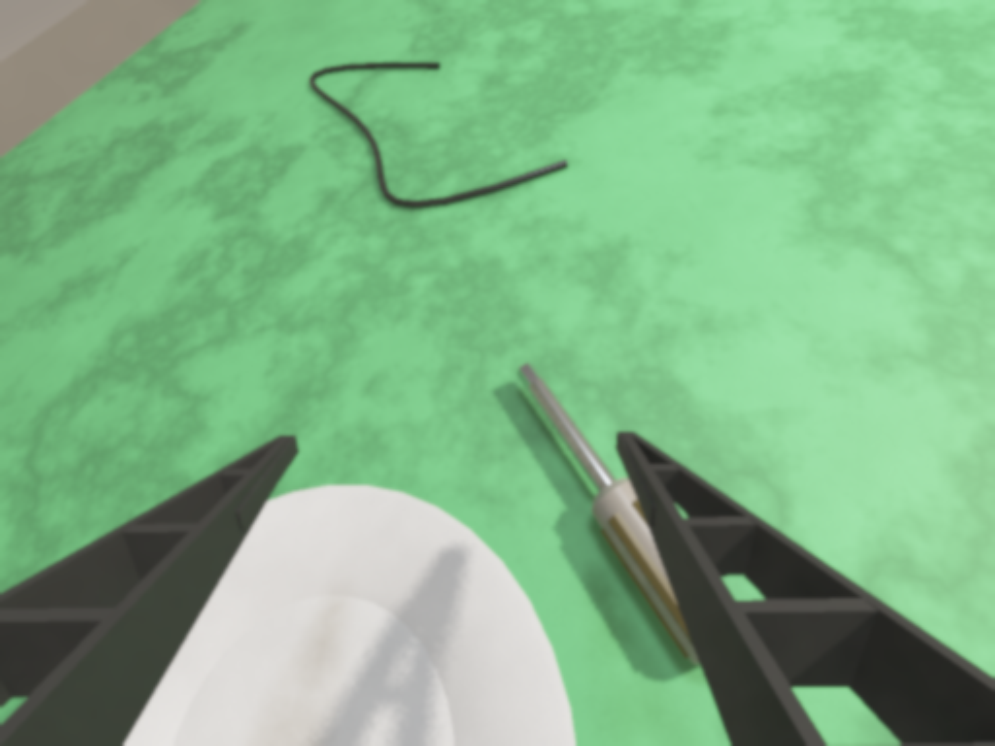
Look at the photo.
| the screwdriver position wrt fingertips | right 4.9 centimeters / down 4.2 centimeters / forward 2.6 centimeters |
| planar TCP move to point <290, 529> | left 7.0 centimeters / down 6.6 centimeters |
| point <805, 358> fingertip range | 15.4 centimeters |
